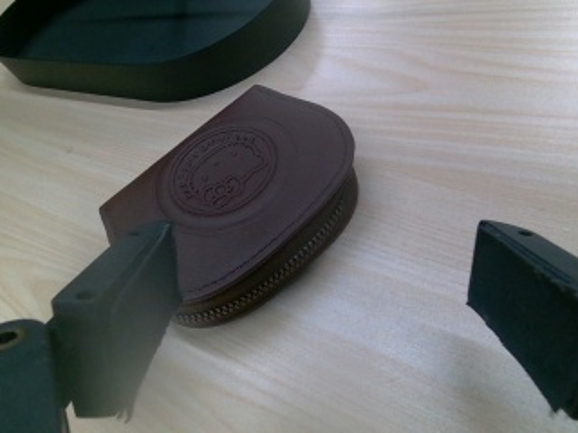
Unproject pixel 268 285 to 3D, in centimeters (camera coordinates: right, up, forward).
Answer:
(-0.8, -2.5, 14.4)

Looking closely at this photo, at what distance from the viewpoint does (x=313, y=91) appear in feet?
0.720

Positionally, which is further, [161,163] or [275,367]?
[161,163]

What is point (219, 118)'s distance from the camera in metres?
0.189

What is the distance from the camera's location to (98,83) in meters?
0.269

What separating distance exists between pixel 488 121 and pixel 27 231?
248mm

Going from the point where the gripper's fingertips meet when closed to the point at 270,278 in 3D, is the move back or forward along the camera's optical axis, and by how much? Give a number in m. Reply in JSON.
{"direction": "forward", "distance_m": 0.030}

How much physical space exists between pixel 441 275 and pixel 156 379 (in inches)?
4.58

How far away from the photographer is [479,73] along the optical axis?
19.3 cm

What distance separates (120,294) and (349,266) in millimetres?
103

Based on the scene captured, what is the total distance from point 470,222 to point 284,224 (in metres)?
0.073

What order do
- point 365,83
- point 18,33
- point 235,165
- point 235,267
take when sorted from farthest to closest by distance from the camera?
point 18,33 → point 365,83 → point 235,165 → point 235,267

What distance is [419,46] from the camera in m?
0.215

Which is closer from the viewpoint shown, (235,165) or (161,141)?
(235,165)

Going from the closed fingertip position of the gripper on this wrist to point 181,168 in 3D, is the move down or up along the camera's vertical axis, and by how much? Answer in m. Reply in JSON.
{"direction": "up", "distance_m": 0.028}

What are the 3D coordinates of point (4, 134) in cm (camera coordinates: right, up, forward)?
(-21.3, 6.1, 29.1)

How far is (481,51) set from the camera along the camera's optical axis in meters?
0.200

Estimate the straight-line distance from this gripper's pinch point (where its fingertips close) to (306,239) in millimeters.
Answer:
32

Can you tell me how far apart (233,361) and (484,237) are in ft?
0.332

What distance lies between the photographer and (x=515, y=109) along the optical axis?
175mm

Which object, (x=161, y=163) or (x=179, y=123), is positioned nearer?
(x=161, y=163)

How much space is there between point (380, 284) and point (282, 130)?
7.6 cm

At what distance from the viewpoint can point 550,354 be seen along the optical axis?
72 millimetres

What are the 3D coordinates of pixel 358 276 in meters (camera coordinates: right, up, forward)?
(0.027, -0.024, 0.153)

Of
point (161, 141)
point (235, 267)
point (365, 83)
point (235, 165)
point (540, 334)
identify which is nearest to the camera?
point (540, 334)

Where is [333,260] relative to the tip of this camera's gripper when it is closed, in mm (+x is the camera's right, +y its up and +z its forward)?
(9, -12, 47)

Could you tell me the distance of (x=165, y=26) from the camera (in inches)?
12.16
